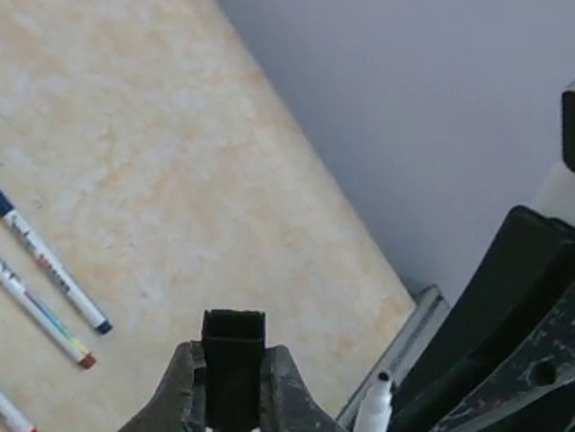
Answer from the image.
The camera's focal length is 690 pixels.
From where the picture was taken, the spot at pixel (371, 25) is about 77.2 cm away.
Looking at the spot at pixel (423, 418) and the spot at pixel (140, 280), what sits nearer the lens is the spot at pixel (423, 418).
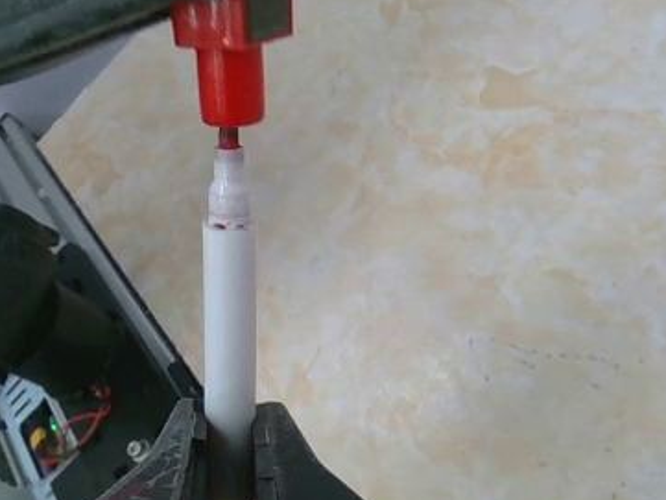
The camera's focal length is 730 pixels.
From where the picture was taken, the spot at pixel (463, 362) is about 35.8 cm away.
Looking at the spot at pixel (107, 148) and the spot at pixel (558, 277), what sits nearer the lens is the spot at pixel (558, 277).
